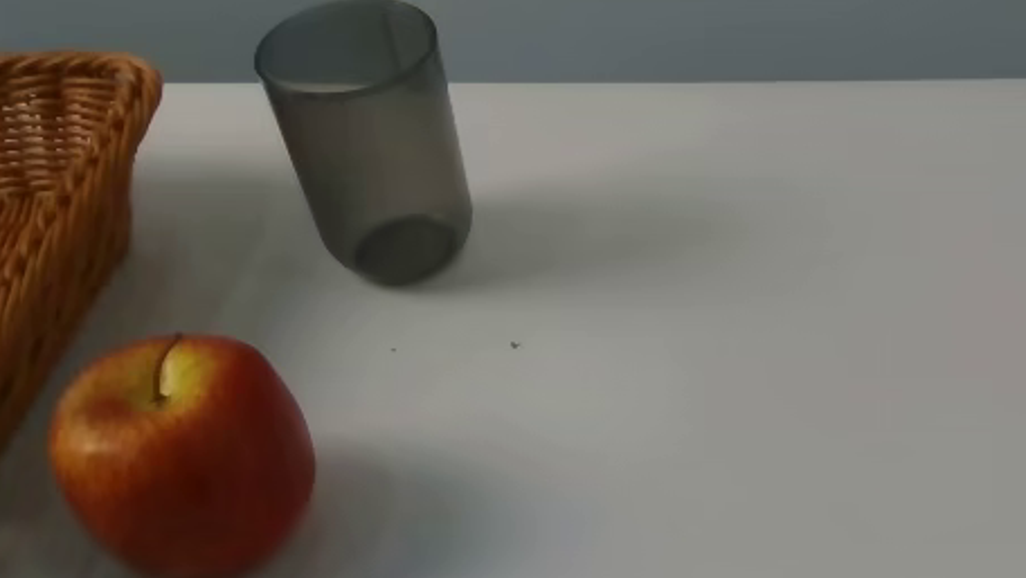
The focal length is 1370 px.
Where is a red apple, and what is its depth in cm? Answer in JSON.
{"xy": [183, 457], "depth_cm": 42.5}
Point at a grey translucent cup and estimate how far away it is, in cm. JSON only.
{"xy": [365, 138], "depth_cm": 52.2}
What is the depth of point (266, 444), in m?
0.447
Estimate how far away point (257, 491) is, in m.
0.447
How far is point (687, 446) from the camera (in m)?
0.504
